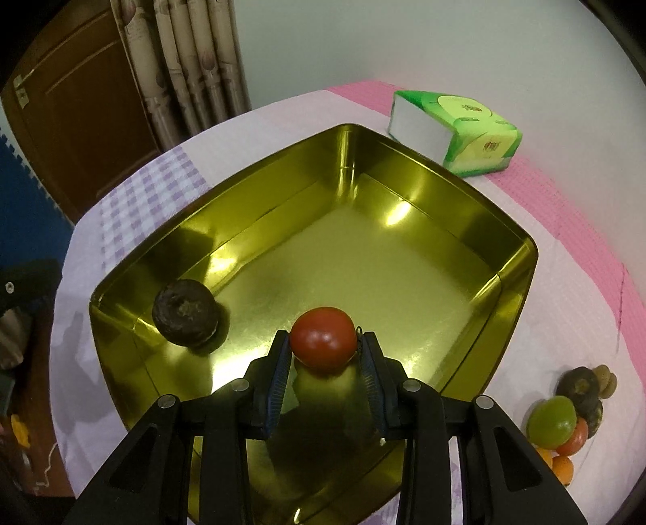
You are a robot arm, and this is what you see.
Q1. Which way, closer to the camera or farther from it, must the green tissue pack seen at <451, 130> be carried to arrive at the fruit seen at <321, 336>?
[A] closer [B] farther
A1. A

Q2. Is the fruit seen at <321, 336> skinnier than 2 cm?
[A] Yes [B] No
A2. B

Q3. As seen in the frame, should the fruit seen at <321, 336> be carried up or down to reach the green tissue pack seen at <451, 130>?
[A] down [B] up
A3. B

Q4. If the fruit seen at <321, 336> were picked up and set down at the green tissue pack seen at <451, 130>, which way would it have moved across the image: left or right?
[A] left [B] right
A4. B

